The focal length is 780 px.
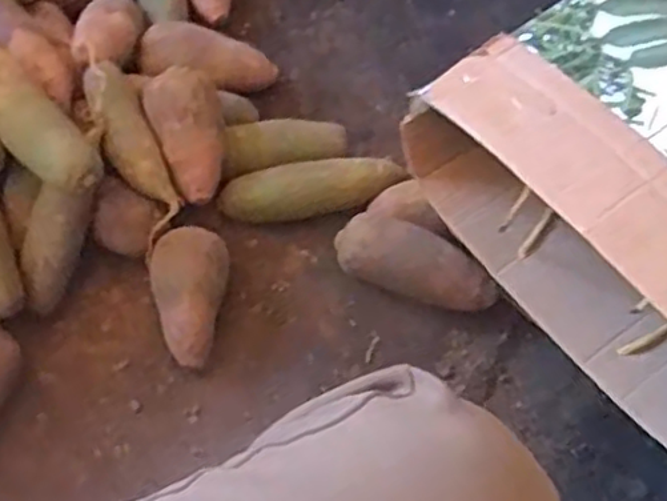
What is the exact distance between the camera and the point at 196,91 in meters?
0.78

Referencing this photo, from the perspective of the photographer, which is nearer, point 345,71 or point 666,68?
point 666,68

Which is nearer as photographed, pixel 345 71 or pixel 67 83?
pixel 67 83

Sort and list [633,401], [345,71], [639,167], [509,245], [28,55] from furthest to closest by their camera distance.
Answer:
[345,71], [28,55], [509,245], [633,401], [639,167]

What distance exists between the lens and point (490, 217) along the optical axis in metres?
0.73

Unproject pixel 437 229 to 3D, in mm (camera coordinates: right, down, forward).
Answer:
(105, -21, 795)

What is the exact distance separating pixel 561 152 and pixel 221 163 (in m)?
0.36

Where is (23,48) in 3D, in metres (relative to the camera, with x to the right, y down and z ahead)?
(-0.324, -0.211, 0.803)

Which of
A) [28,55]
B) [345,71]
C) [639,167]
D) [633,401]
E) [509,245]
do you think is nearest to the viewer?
[639,167]

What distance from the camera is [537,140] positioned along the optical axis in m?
0.58

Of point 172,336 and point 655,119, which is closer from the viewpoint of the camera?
point 655,119

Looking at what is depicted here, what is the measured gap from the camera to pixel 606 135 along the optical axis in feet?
1.91

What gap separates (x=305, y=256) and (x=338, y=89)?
0.785 ft

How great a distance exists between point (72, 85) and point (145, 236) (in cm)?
20.6

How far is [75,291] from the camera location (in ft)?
2.64

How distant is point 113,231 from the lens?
0.78 metres

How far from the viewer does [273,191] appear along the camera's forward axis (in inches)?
32.20

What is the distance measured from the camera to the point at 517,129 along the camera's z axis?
58.8 cm

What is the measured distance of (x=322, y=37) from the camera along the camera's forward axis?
3.214 ft

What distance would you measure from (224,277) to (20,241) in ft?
0.67

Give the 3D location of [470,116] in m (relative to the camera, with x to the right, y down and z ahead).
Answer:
(0.104, -0.102, 0.600)

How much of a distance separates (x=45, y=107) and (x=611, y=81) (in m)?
0.48

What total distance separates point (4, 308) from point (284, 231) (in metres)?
0.29
